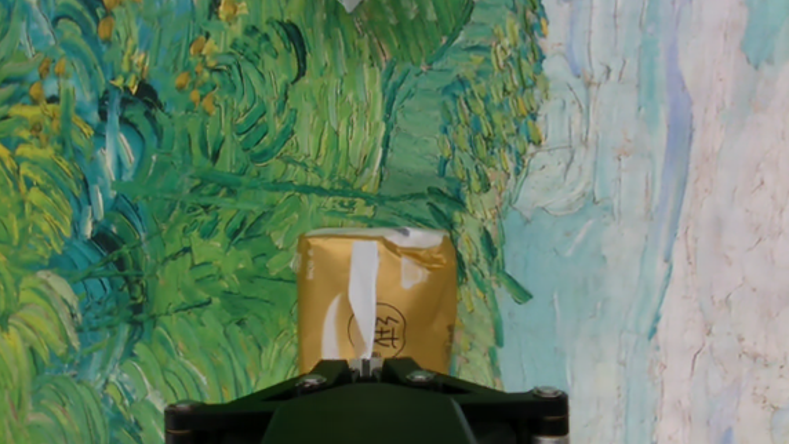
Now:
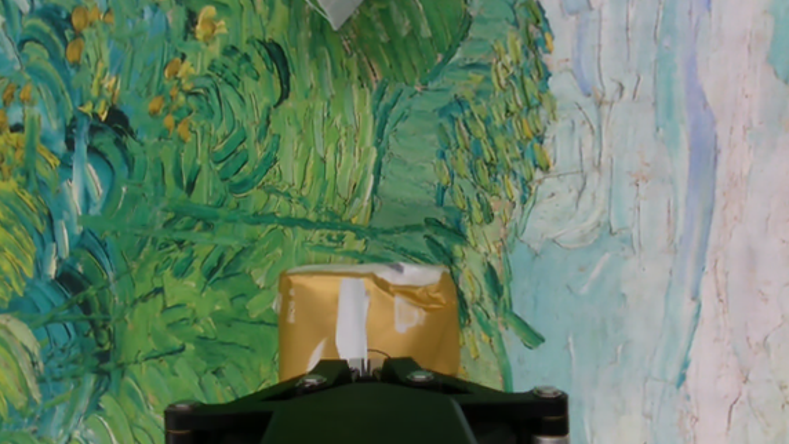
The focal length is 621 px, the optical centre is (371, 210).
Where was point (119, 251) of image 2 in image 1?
[150, 214]
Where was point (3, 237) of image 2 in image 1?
[42, 200]
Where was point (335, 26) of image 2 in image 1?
[349, 9]
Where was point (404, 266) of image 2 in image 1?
[410, 230]
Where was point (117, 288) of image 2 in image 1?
[149, 248]
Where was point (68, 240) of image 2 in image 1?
[102, 203]
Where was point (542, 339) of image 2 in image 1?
[530, 296]
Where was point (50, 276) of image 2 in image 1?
[86, 236]
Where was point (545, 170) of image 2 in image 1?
[537, 144]
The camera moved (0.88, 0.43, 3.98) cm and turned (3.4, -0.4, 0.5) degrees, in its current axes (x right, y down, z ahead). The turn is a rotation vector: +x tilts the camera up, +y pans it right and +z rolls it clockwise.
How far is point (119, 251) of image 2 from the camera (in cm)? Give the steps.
In image 1: (150, 214)
Lens distortion: small
With the camera's turn undone = (150, 214) rotated by (-3.4, 0.4, -0.5) degrees = (155, 253)
Parallax in x = 155 − 119 = 36 px
Pixels from centre = 155 − 371 = -216 px
Depth = (focal length × move right − pixels from centre × move ahead) ÷ parallax = (621 × 0.88 − (-216) × 3.98) ÷ 36 = (546.48 − (-859.68)) ÷ 36 = 1406.16 ÷ 36 = 39.1 cm
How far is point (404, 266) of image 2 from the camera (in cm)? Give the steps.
In image 1: (410, 230)
Lens distortion: small
With the camera's turn undone = (410, 230) rotated by (-3.4, 0.4, -0.5) degrees = (415, 267)
Parallax in x = 415 − 404 = 11 px
Pixels from centre = 415 − 371 = 44 px
Depth = (focal length × move right − pixels from centre × move ahead) ÷ parallax = (621 × 0.88 − 44 × 3.98) ÷ 11 = (546.48 − 175.12) ÷ 11 = 371.36 ÷ 11 = 33.8 cm
